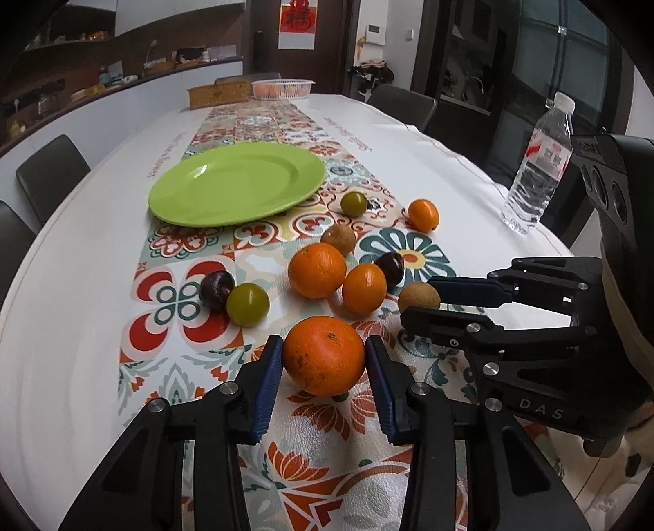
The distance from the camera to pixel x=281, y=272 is 19.7 cm.
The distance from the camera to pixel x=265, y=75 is 96.3 cm.
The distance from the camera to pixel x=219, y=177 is 29.3 cm.
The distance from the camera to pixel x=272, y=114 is 58.8 cm.
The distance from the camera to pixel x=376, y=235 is 23.6 cm.
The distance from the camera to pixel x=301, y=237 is 22.7 cm.
